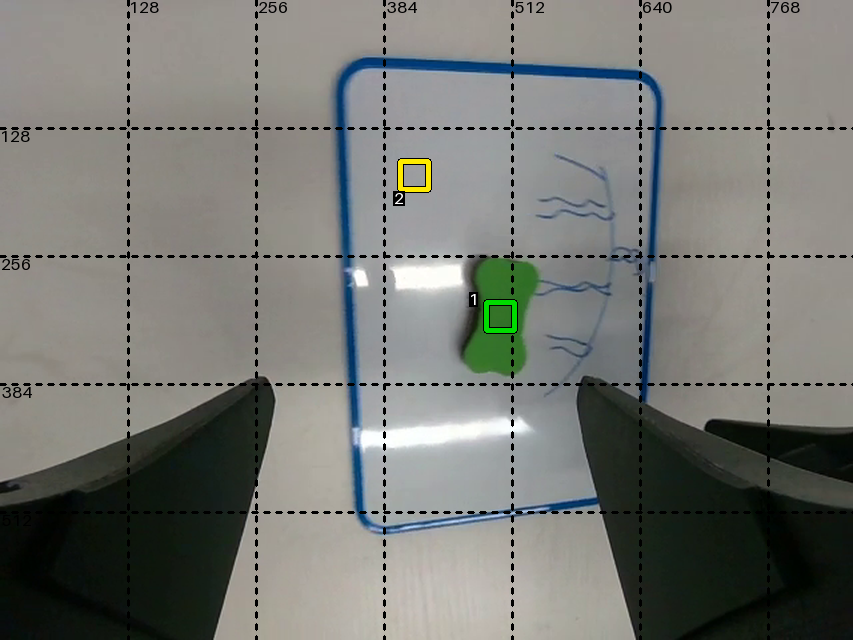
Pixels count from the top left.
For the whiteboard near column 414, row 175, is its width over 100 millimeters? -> yes
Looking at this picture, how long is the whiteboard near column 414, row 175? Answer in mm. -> 300
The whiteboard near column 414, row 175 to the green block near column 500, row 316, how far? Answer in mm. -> 102
